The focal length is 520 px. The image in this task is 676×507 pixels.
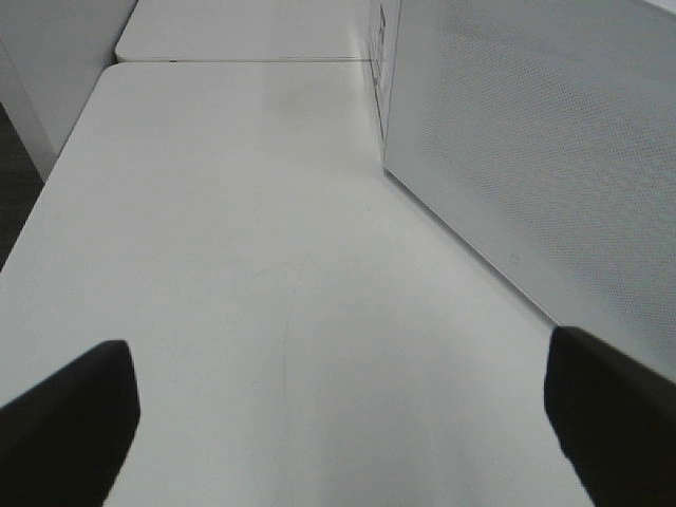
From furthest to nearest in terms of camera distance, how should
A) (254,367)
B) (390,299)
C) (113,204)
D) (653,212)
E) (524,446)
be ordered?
(113,204) → (390,299) → (254,367) → (524,446) → (653,212)

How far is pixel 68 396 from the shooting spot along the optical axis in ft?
0.30

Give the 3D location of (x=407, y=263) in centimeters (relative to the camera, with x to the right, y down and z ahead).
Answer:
(6.3, 2.9, 46.4)

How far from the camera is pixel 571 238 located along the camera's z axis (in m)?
0.37

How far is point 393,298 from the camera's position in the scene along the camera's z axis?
438mm

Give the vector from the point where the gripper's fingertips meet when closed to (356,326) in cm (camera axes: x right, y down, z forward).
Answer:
(1.7, 4.5, 29.7)

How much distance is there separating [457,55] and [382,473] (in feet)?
0.98

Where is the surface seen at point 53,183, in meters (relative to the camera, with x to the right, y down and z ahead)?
(-0.285, -0.048, 0.531)

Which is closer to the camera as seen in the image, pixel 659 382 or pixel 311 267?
pixel 659 382

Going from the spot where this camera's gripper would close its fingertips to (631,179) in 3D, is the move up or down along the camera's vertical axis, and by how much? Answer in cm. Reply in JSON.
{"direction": "up", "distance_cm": 6.2}

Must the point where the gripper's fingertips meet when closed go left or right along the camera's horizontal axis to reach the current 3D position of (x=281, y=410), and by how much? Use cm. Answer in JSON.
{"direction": "left", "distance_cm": 3.8}

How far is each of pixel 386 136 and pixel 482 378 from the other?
0.25m

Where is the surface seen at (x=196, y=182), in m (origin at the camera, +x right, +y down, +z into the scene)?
(-0.142, -0.050, 0.534)

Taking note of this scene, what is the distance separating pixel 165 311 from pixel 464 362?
0.790ft

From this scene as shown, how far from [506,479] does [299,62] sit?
1.799 feet

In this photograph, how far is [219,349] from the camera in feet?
1.32

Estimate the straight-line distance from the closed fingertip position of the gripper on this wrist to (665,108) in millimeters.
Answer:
250

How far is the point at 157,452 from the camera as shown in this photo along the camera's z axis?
349mm

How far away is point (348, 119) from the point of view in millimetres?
612

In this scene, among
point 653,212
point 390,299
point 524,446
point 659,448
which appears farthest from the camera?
point 390,299

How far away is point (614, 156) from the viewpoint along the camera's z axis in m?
0.31

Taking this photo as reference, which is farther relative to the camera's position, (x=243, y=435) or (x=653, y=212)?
(x=243, y=435)

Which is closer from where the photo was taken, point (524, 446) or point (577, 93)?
point (577, 93)

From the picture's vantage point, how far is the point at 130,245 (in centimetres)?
47.4

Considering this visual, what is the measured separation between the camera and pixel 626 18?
27.4cm

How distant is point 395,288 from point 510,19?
22.3 cm

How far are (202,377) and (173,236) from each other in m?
0.15
